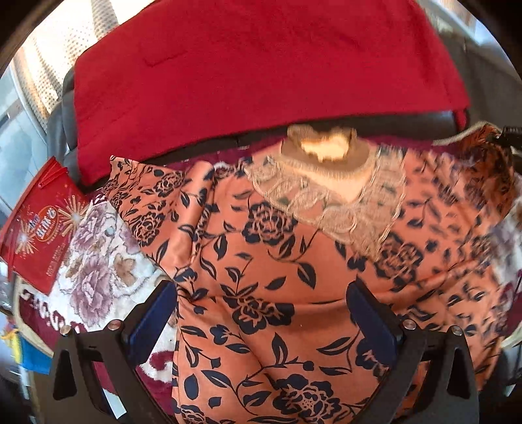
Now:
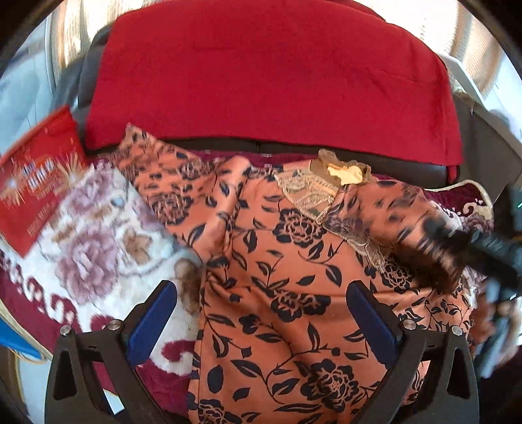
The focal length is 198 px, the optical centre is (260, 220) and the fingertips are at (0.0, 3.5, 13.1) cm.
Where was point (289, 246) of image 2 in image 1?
[258, 245]
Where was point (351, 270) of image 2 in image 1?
[329, 266]
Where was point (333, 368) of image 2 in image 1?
[305, 384]
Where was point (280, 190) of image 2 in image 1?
[250, 184]
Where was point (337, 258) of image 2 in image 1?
[310, 253]
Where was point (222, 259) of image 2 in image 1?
[189, 272]
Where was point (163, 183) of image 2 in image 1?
[141, 205]
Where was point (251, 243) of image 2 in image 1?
[221, 248]
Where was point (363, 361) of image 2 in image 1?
[345, 376]
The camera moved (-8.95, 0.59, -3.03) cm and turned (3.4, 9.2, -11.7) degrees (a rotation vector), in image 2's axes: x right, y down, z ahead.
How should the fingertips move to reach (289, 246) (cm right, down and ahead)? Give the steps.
In image 1: (258, 245)
Lens distortion: small
Corrected for the turn = (258, 245) rotated by (-3.4, -9.2, 11.7) degrees = (219, 253)
Disparity in x = 219 - 289 = -70 px
Pixels from centre = 219 - 260 = -41 px
Depth = (focal length · move right - pixels from centre · move ahead) / disparity = (198 · (-8.95) - (-41) · (-3.03)) / (-70) = (-1772.1 - 124.23) / (-70) = -1896.33 / (-70) = 27.1 cm
Right of the camera = (x - centre x) · depth / focal length = (289 - 260) · 27.1 / 198 = 4.0 cm
Down from the camera = (y - centre y) · depth / focal length = (246 - 220) · 27.1 / 198 = 3.6 cm
Offset = (right, down, depth) - fingertips = (4.0, 3.6, 27.1) - (0.0, 3.5, 13.1) = (4.0, 0.1, 14.0) cm
Would the fingertips close on that exact spot? no
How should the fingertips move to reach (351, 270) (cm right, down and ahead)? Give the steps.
In image 1: (329, 266)
Lens distortion: too large to triangulate
Estimated depth ≈ 23.4 cm
Right of the camera ≈ 12.0 cm
Down from the camera ≈ 6.6 cm
Offset = (right, down, depth) - fingertips = (12.0, 6.6, 23.4) - (0.0, 3.5, 13.1) = (12.0, 3.1, 10.3) cm
Would the fingertips close on that exact spot? no
